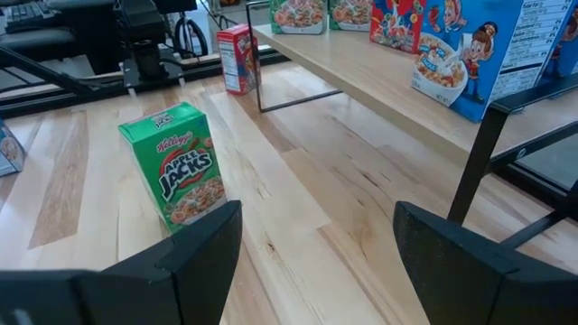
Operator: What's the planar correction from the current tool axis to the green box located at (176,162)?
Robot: left by 4.9in; down by 1.7in
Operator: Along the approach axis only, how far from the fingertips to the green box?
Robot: 6.7in
